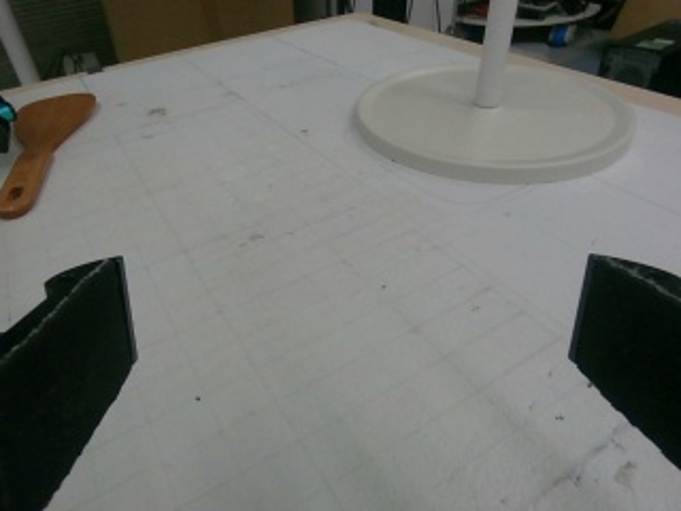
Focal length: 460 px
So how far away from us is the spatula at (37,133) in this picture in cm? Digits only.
39.1
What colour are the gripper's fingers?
Black
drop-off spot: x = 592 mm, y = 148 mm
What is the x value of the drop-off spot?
592 mm
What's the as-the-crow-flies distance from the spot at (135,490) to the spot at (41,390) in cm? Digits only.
11.9
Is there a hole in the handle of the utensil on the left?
Yes, there is a hole near the end of its handle.
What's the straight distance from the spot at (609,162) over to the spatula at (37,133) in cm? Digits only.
45.7
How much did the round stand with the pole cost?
I can't tell its price from a photo.
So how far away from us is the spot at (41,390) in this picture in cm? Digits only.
6.0
